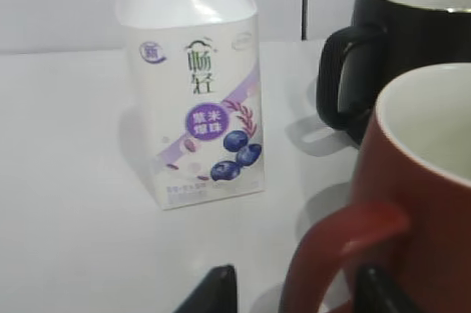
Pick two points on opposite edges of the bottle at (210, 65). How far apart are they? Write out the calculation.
True span ≈ 5.3 cm
Opposite edges: (134, 81), (257, 56)
Span in the image = √((257 - 134)² + (81 - 56)²) = 126 px
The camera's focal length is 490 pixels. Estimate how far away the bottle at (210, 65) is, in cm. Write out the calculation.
Depth = focal length × true span / span in the image = 490 × 5.3 / 126 = 20.6 cm
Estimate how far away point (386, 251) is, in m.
0.16
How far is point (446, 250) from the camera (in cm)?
14.2
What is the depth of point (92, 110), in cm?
31.9
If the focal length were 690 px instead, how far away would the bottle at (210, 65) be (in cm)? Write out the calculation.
Depth = focal length × true span / span in the image = 690 × 5.3 / 126 = 29.0 cm
